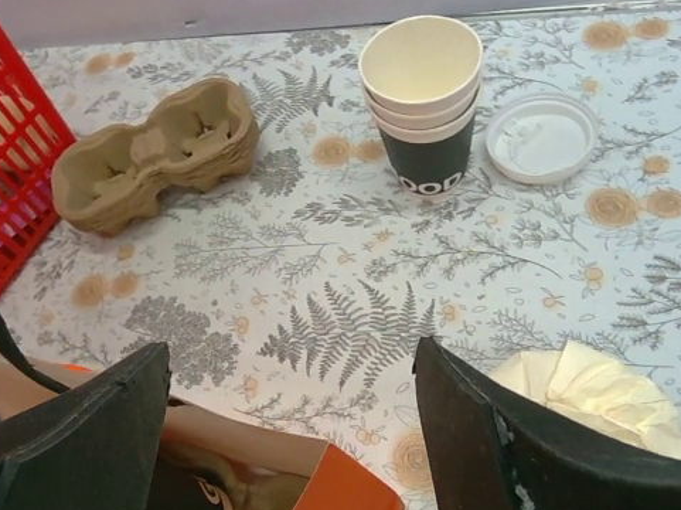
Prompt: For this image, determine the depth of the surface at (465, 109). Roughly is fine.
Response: Around 0.42 m

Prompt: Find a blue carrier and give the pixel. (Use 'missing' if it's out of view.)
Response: missing

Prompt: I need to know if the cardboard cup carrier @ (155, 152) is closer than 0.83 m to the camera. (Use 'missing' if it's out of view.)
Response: Yep

